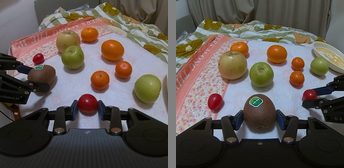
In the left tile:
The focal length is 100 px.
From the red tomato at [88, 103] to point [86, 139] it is 9.2 cm.
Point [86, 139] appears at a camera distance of 5.0 cm.
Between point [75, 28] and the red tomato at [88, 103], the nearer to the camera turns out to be the red tomato at [88, 103].
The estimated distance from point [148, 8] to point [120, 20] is 48.8 cm.
